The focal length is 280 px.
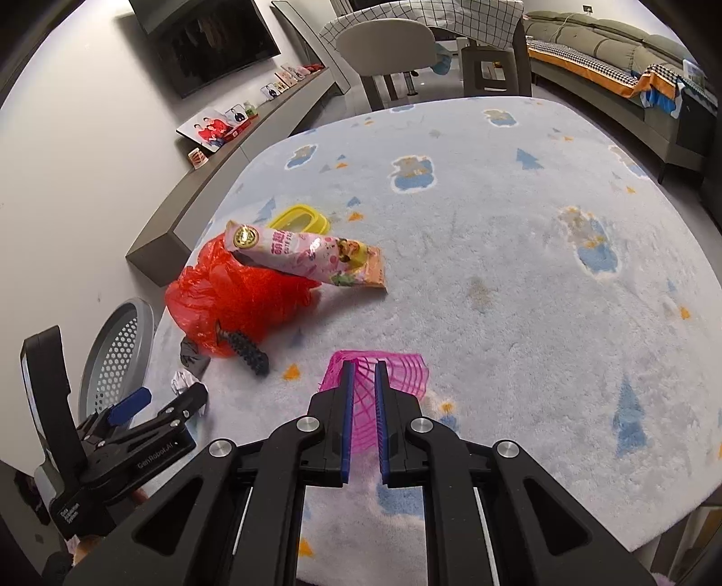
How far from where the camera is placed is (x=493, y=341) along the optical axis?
0.561 feet

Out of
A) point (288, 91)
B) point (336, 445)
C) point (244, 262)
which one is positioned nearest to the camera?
point (336, 445)

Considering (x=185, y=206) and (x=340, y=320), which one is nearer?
(x=340, y=320)

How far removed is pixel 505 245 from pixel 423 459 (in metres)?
0.198

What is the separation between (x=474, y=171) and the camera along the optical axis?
0.272 meters

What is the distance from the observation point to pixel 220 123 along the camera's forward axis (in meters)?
1.027

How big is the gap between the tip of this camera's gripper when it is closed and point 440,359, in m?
0.070

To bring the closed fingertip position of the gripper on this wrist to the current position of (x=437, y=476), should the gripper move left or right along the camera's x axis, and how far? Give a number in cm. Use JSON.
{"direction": "right", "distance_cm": 1.7}

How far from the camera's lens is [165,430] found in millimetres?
121

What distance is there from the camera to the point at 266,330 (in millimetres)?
231

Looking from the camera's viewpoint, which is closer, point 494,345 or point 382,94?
point 494,345

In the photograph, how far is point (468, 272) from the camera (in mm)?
207

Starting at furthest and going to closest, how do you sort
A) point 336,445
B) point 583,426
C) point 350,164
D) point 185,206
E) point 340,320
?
1. point 185,206
2. point 350,164
3. point 340,320
4. point 583,426
5. point 336,445

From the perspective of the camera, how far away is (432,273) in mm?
216

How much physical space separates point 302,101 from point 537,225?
6.350 feet

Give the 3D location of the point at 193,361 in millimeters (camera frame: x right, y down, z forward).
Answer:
(-165, 52, 232)

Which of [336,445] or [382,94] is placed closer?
[336,445]

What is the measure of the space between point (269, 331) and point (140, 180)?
1.086 m

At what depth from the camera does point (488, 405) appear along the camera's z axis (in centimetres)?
15.1

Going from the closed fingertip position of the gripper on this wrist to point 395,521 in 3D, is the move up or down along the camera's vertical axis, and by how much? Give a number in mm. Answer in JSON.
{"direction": "down", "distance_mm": 90}

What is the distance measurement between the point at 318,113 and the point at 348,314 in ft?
8.517

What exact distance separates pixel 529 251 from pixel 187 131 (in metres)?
1.381

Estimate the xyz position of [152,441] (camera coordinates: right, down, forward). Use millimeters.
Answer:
(-120, 76, 111)

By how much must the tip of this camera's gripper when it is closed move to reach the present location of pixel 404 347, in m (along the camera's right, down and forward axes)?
(0.028, -0.009, 0.061)

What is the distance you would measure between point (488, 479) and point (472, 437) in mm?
92

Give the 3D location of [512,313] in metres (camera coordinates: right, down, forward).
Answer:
(0.107, 0.004, 0.176)

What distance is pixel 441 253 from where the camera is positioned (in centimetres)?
22.3
